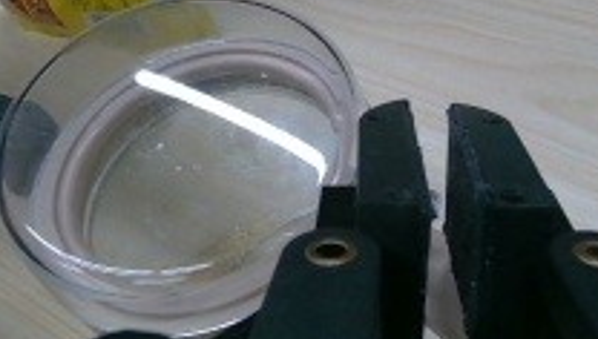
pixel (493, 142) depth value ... 9 cm.
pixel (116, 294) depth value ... 11 cm.
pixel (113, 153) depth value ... 15 cm.
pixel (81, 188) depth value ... 14 cm.
